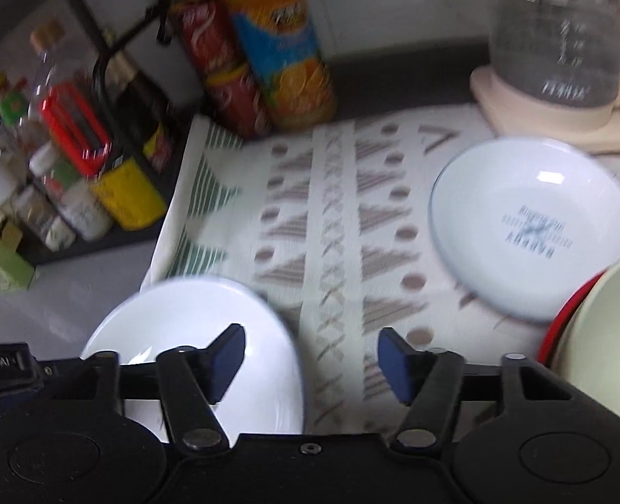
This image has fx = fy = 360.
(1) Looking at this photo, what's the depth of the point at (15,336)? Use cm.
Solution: Looks like 35.5 centimetres.
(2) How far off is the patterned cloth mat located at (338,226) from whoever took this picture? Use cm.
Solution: Roughly 29.9 centimetres.
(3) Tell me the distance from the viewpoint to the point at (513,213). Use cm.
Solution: Roughly 25.4 centimetres.
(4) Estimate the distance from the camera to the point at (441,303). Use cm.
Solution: Roughly 23.5 centimetres from the viewpoint.
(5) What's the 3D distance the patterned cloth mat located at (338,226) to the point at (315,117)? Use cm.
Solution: Estimated: 15.0 centimetres.
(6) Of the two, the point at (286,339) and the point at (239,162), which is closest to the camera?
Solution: the point at (286,339)
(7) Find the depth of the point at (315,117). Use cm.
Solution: About 37.9 centimetres.
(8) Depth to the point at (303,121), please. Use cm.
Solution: Looks like 38.1 centimetres.
